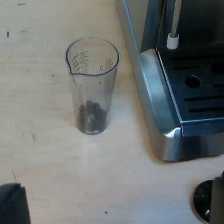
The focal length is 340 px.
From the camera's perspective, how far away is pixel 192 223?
357 millimetres

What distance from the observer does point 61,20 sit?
527 mm

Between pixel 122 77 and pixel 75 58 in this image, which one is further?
pixel 122 77

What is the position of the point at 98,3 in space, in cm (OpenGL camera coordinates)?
(-2.2, 17.1, -55.7)

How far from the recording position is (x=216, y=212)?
4.44 inches

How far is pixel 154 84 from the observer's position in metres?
0.396

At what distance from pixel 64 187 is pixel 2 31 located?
262 mm

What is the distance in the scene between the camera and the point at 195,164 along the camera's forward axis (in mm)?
398

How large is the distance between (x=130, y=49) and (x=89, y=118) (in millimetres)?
132

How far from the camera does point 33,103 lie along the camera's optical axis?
435 mm

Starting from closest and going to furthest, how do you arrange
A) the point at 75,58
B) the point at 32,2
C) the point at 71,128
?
the point at 75,58 < the point at 71,128 < the point at 32,2

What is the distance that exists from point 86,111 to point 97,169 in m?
0.068

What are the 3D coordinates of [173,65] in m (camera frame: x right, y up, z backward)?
(0.073, 0.054, -0.410)

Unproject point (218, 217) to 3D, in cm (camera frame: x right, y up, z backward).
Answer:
(3.4, -3.4, -11.1)

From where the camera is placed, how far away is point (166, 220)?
0.357 meters

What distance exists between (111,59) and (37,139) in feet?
0.437

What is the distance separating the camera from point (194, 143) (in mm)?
366

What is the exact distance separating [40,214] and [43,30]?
0.279 metres

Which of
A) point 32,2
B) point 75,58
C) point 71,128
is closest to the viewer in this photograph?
point 75,58

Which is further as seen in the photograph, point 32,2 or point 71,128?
point 32,2

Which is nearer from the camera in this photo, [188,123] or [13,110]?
[188,123]

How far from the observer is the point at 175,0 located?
0.368 m

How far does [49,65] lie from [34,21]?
0.302 feet
